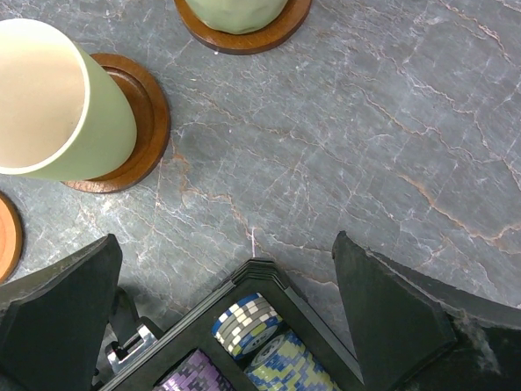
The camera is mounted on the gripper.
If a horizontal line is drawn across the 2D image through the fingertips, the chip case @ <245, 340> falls below it.
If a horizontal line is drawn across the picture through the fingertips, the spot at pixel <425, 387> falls below it.
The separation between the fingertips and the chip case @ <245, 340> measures 10.0 centimeters.
